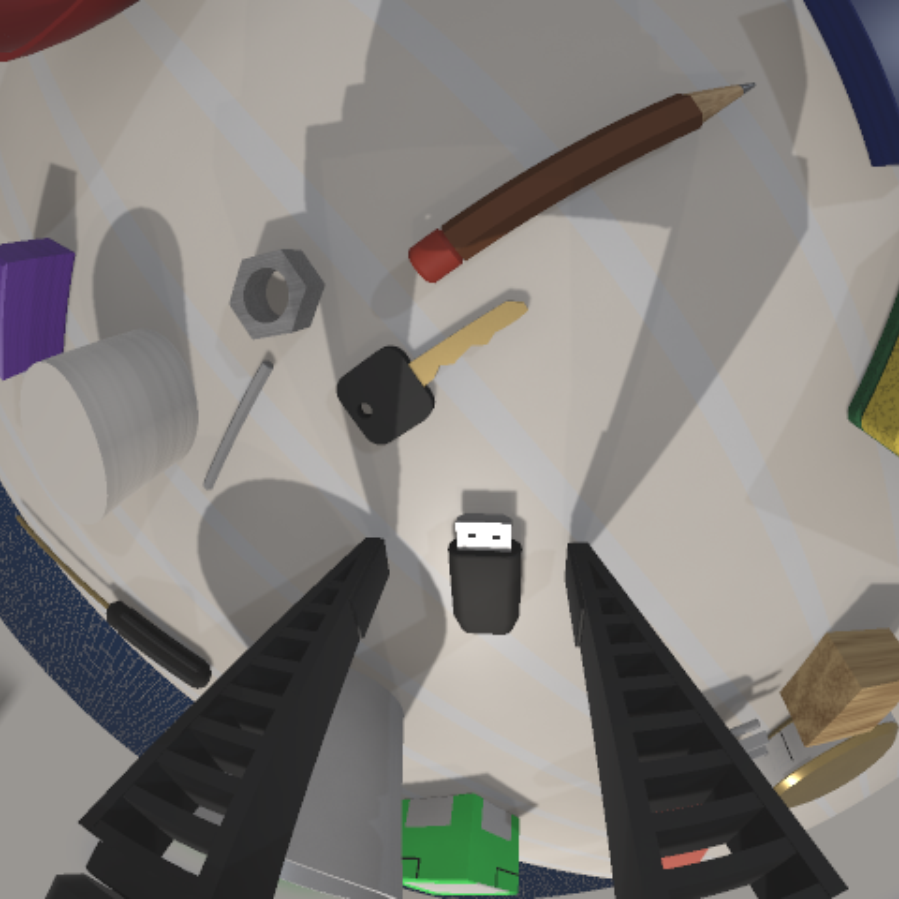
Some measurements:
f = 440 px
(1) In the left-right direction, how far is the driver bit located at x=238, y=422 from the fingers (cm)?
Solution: 6.5 cm to the left
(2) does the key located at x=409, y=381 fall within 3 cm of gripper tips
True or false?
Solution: false
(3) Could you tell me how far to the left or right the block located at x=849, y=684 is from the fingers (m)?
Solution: 0.138 m to the right
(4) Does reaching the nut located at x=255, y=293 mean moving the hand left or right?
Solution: left
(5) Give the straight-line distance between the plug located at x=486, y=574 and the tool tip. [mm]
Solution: 5 mm
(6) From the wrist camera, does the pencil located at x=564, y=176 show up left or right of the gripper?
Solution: right
